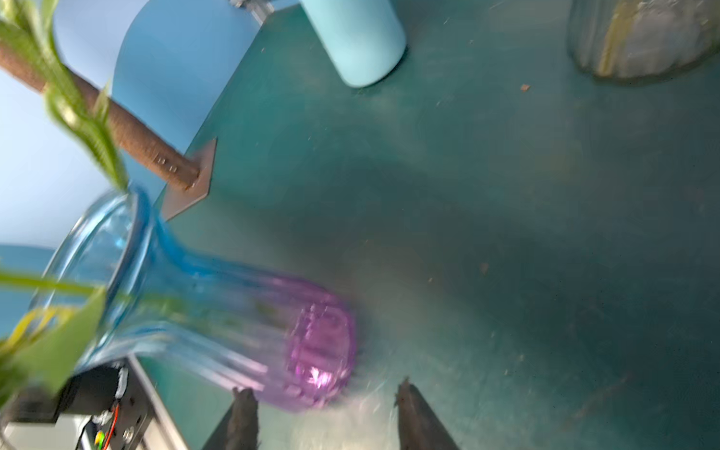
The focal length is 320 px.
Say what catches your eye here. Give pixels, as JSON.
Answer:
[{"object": "vase", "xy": [213, 299]}]

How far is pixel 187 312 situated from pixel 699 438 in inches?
11.21

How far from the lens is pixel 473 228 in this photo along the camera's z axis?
12.12 inches

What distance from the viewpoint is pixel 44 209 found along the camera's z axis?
0.545 m

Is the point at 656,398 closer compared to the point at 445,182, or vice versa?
the point at 656,398

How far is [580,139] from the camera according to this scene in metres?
0.302

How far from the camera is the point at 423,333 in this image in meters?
0.284

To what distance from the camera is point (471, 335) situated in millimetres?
268

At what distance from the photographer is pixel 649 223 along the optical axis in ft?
0.832

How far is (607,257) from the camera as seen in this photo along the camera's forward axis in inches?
10.00

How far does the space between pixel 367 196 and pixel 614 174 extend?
0.701 ft

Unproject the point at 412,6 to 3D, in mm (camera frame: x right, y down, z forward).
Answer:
(76, -309, 509)

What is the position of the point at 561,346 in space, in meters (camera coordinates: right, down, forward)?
(0.136, 0.078, 0.241)

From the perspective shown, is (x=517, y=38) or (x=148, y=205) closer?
(x=148, y=205)

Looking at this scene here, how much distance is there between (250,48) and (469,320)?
30.68 inches

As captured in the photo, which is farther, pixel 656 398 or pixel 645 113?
pixel 645 113

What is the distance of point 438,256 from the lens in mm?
310

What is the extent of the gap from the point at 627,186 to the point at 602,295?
0.083 metres
